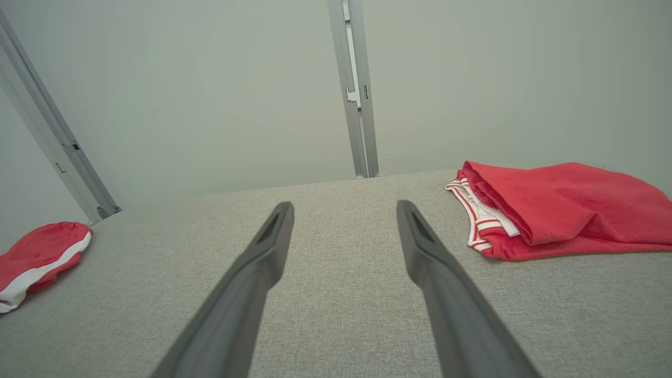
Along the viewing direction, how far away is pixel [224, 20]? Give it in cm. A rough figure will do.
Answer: 66
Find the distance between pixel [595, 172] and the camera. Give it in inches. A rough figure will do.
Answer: 13
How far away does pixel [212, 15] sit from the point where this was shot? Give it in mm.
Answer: 655
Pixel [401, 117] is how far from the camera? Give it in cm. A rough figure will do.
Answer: 72
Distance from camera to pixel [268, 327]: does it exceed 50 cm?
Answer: No
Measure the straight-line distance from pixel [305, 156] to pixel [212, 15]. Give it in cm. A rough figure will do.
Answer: 44
